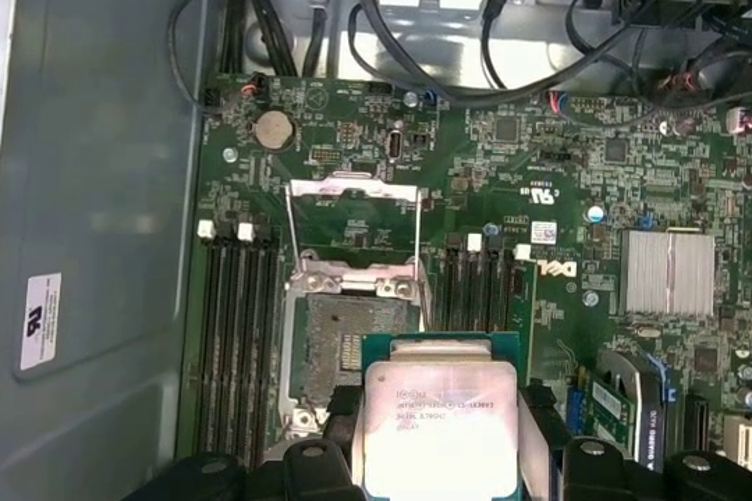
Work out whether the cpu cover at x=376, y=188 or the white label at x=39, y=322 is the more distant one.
the cpu cover

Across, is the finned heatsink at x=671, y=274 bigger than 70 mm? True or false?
false

